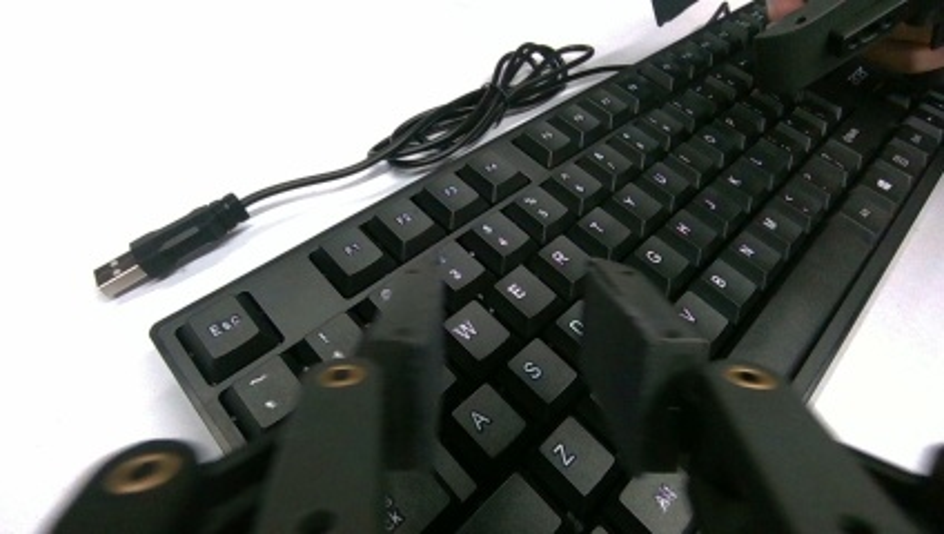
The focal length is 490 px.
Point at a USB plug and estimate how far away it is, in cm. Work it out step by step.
Position in the image: (165, 248)
Edge pixels: (163, 230), (180, 264)
Size in pixels = √((180 - 163)² + (264 - 230)²) = 38 px
Real size ≈ 1.2 cm
Depth = focal length · real size / size in pixels = 490 · 1.2 / 38 = 15.5 cm
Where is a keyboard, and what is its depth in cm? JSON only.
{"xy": [722, 183], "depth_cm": 17.6}
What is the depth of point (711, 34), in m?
0.247
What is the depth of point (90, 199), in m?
0.165
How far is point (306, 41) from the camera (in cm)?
24.4
